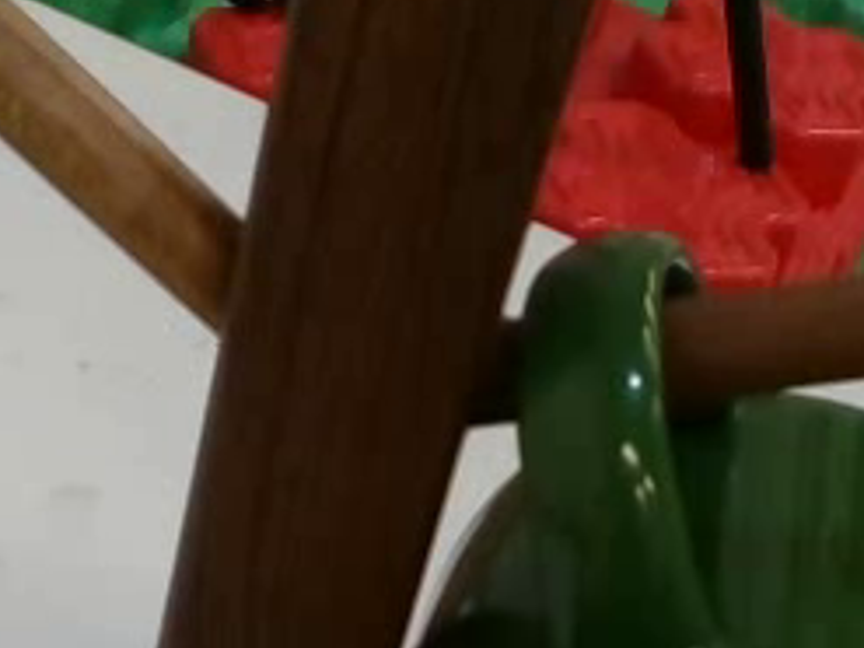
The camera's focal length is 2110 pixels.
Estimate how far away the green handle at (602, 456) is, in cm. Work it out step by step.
Physical span ≈ 1.3 cm
Endpoints: (524, 462), (674, 451)
Apparent span = √((674 - 524)² + (462 - 451)²) = 150 px
Distance = focal length × physical span / apparent span = 2110 × 1.3 / 150 = 18.3 cm
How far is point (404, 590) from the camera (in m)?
0.203
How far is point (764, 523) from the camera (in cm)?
19.2
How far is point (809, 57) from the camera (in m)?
1.061
